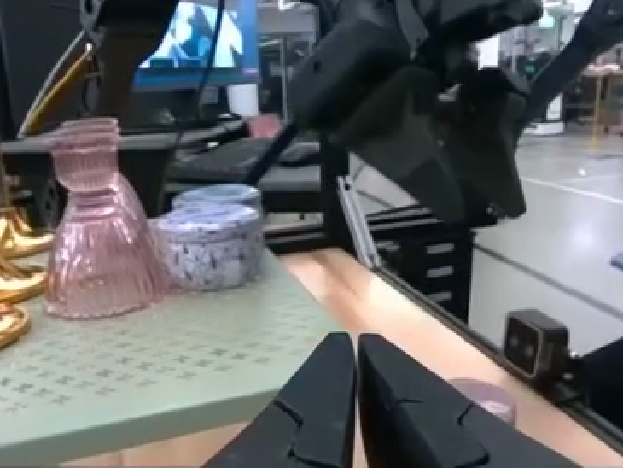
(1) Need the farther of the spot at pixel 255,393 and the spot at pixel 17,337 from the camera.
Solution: the spot at pixel 17,337
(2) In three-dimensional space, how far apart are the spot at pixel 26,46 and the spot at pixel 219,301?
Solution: 99.8 cm
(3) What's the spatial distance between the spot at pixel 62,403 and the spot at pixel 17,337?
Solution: 7.6 cm
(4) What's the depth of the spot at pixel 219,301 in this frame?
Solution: 31.2 cm
